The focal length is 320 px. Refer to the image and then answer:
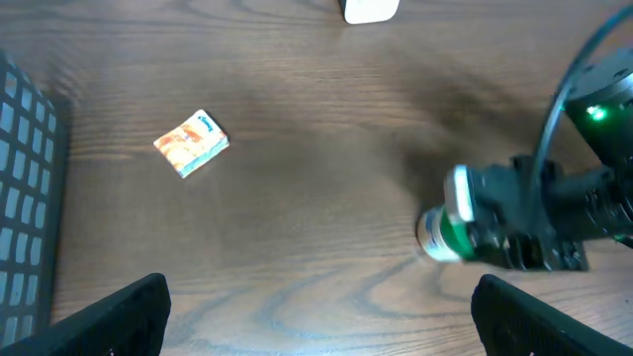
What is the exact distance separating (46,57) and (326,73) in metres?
0.390

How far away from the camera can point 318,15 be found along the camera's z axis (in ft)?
1.713

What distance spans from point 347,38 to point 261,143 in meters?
0.231

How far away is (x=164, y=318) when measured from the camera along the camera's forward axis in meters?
0.101

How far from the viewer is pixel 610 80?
0.203 meters

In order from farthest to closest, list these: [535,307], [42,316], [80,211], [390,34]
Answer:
[390,34] > [80,211] > [42,316] > [535,307]

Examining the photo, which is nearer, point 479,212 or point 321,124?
point 479,212

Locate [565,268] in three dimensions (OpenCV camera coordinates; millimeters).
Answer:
(207, 76, 267)

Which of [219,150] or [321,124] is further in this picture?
[321,124]

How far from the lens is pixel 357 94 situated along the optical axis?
1.577 ft

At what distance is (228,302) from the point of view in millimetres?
366

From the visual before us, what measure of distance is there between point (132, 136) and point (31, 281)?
192 mm

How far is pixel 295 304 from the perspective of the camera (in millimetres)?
374

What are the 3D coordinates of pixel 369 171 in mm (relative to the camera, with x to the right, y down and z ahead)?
(69, -9, 441)

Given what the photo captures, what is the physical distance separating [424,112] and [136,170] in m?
0.407

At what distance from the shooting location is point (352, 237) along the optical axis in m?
0.408

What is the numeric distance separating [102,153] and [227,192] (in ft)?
0.546

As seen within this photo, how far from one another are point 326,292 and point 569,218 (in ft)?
0.827

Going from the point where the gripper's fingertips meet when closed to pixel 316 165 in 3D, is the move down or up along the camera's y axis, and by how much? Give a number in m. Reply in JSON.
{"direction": "up", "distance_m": 0.051}

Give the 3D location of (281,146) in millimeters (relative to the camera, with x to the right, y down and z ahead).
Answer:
(-51, -43, 437)

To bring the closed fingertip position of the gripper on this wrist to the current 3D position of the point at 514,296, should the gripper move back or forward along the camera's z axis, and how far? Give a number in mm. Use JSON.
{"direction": "back", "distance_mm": 17}

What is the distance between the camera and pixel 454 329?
15.14 inches

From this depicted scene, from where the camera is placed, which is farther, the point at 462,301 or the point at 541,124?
the point at 541,124

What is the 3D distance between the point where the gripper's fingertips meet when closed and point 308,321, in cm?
30.4

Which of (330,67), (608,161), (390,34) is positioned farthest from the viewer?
(390,34)

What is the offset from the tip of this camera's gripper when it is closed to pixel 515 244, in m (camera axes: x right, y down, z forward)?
(0.170, 0.023, 0.179)

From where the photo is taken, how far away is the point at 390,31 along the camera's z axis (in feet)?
1.737
